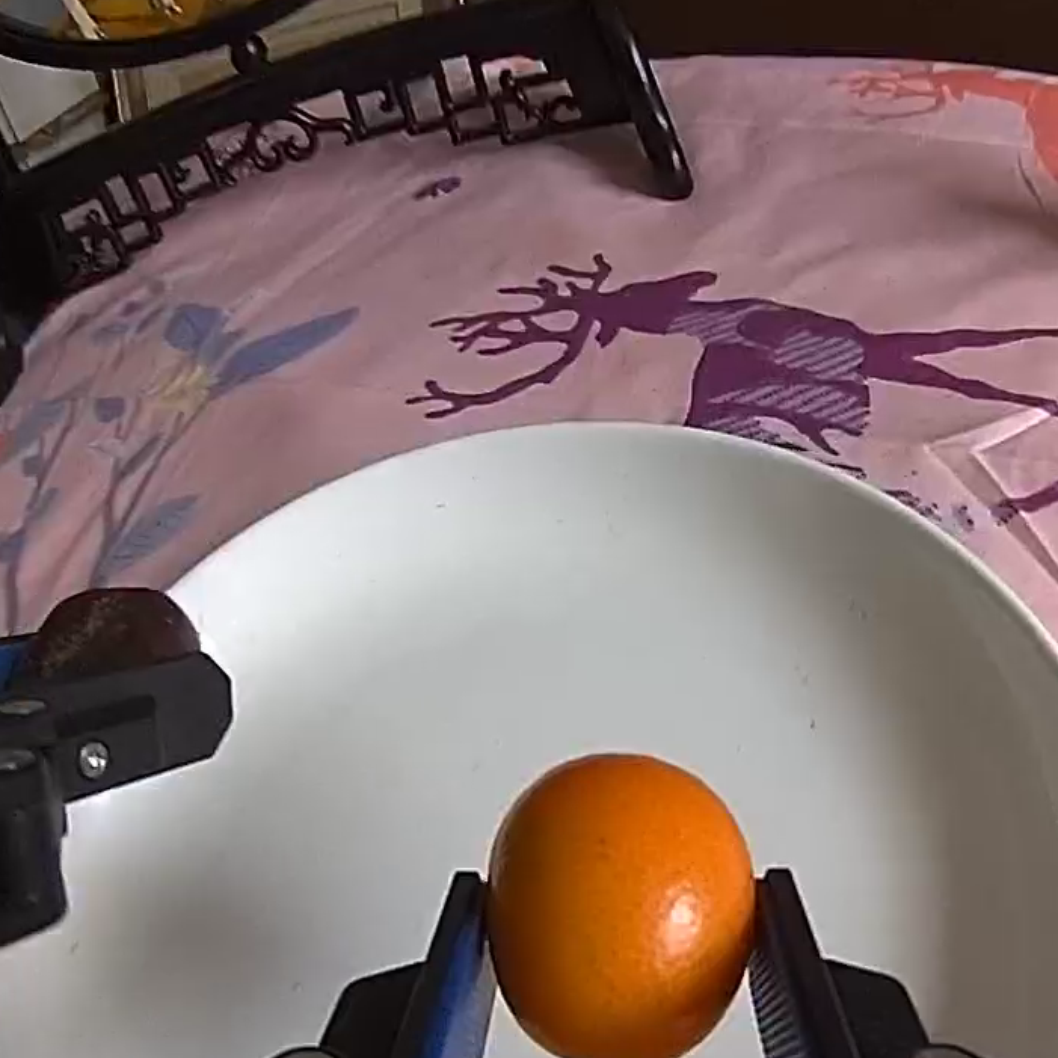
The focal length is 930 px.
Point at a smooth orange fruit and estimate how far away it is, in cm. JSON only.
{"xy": [621, 867], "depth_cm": 10.4}
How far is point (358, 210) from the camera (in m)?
0.42
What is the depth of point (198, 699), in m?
0.15
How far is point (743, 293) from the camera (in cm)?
32.3
